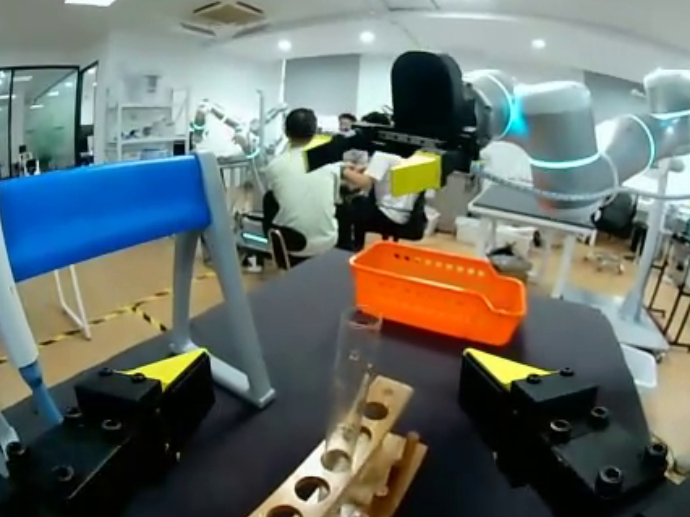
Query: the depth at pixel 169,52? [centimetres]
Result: Around 388.4 cm
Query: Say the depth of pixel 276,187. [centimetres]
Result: Around 176.2 cm
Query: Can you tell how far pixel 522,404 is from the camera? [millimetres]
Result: Around 65 mm
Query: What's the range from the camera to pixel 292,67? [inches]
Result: Around 222.7 in
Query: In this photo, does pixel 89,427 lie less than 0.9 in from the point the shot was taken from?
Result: No
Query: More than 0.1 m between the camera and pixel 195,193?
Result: Yes
